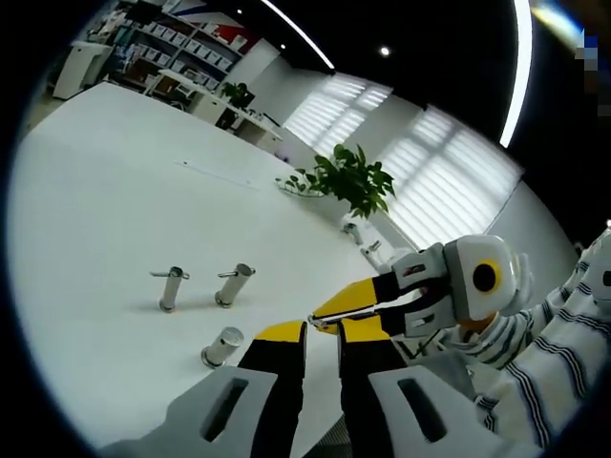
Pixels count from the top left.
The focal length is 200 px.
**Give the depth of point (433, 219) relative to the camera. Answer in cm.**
Point (433, 219) sits about 217.8 centimeters away.

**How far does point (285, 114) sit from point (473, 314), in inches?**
Around 188.2 inches, point to point.

